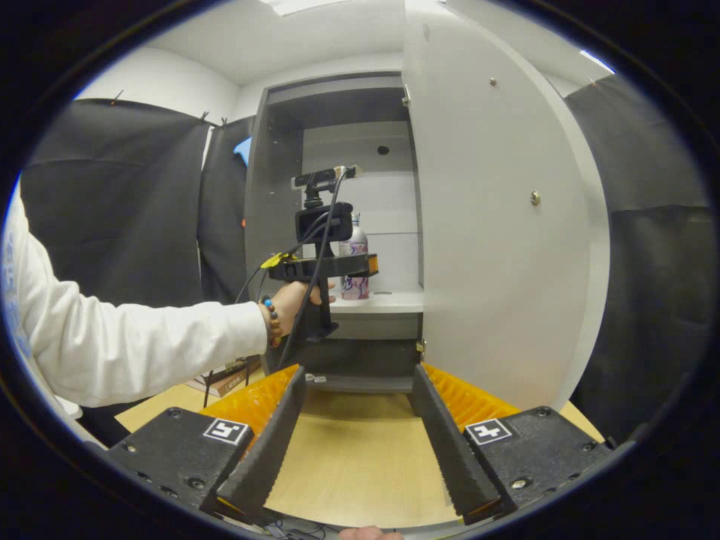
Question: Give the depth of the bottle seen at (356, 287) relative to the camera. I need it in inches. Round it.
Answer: 18

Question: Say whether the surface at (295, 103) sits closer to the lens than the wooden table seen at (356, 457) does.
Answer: no

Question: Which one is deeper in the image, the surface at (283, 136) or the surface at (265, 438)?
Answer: surface at (283, 136)

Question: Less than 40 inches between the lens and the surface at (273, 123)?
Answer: yes

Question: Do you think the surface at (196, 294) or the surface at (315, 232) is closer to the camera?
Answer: surface at (315, 232)

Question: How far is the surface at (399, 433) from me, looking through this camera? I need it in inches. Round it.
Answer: 16

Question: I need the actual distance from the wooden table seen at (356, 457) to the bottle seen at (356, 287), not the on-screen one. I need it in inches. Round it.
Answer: 16

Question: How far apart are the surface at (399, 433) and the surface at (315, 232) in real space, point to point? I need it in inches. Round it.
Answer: 20

